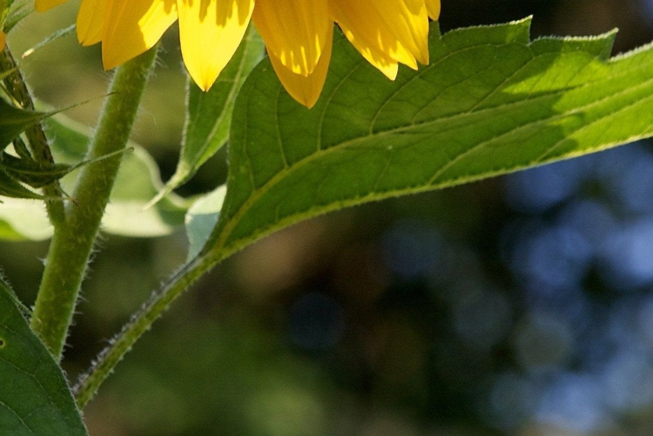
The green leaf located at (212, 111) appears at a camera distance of 46.6 cm.
